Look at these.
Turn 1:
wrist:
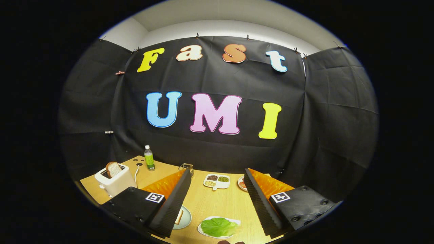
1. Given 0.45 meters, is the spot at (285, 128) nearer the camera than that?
no
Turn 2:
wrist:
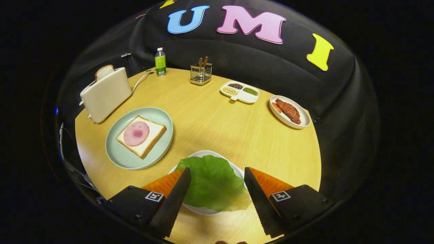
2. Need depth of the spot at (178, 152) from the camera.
0.239 meters
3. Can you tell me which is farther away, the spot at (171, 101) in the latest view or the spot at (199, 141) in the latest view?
the spot at (171, 101) in the latest view
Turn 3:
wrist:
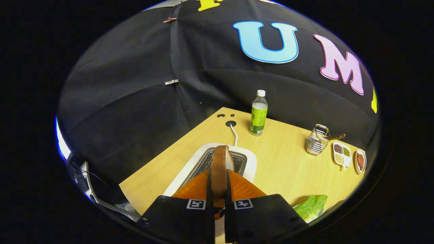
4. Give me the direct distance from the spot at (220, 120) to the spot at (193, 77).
0.447 meters
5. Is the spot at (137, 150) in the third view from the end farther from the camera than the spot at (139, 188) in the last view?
yes
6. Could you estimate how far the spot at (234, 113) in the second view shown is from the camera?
0.359 meters
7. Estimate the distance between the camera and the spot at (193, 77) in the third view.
0.732 meters
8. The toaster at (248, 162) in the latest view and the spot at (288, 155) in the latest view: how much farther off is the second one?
0.174 meters
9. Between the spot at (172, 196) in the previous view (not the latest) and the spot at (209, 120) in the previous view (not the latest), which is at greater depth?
the spot at (209, 120) in the previous view (not the latest)
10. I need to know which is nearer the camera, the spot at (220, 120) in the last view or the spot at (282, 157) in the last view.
the spot at (282, 157) in the last view
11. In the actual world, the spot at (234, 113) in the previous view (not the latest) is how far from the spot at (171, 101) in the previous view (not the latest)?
0.227 meters
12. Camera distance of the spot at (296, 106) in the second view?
0.413 meters
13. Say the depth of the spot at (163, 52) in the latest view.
0.567 meters
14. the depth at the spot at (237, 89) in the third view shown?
0.630 meters
